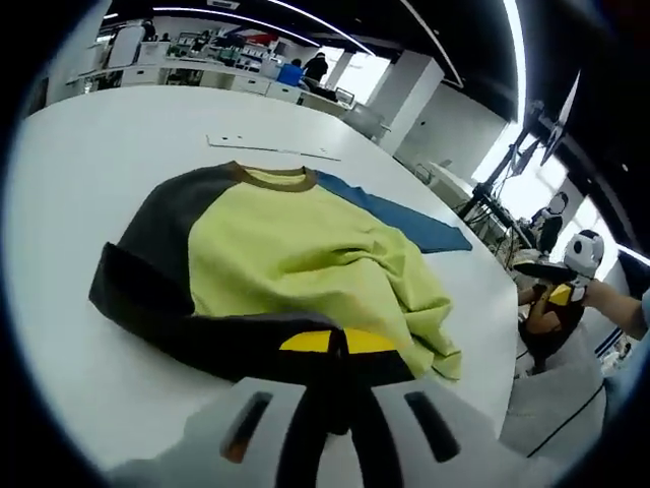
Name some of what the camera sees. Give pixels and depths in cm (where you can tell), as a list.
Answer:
- dark sleeve (152,234): 11.9 cm
- thin pale strip (264,147): 34.3 cm
- garment (295,244): 19.5 cm
- white table (91,173)

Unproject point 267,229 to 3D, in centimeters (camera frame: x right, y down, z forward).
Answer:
(-6.4, -0.9, 19.9)

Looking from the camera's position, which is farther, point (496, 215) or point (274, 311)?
point (496, 215)

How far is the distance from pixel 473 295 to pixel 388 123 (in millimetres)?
4114

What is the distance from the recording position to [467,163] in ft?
12.272

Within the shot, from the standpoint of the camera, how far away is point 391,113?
3.530 meters

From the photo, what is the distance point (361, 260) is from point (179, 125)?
0.402m

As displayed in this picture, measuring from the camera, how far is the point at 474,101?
3227 mm

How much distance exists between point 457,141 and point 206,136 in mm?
4909

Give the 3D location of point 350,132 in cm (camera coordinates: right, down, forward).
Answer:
(6.7, -44.2, 81.6)

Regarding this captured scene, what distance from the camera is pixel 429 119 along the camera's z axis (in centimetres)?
401.1

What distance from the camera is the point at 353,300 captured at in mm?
138

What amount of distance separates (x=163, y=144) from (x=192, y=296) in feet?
0.884

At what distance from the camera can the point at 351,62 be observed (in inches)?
170.62

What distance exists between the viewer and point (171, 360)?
86 mm

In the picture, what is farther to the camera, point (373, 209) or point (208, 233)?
point (373, 209)

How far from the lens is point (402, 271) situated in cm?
20.2

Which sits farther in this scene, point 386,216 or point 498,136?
point 498,136
